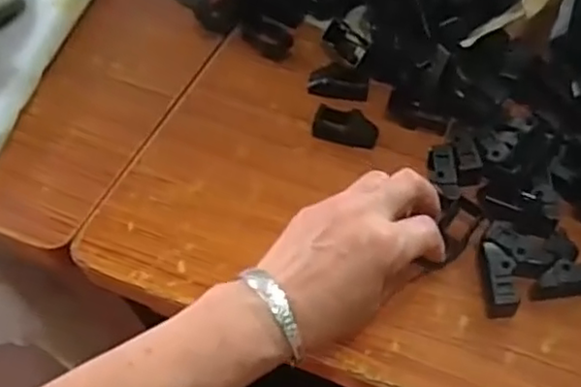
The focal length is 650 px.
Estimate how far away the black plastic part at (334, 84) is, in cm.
53.7
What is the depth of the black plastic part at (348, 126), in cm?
51.6
